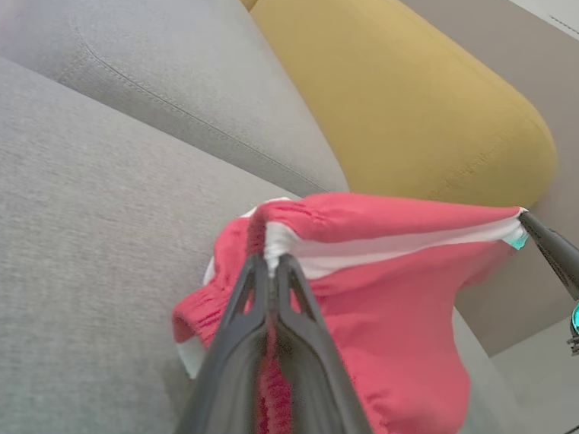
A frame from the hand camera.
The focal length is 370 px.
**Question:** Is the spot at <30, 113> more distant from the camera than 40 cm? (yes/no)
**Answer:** No

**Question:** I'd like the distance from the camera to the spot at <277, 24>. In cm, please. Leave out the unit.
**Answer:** 125.0

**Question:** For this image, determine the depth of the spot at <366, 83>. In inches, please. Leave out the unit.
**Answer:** 34.7

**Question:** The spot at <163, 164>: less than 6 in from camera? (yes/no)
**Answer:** No

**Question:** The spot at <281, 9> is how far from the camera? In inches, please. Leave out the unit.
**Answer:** 49.8

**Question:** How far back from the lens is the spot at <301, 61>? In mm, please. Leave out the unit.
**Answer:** 1081

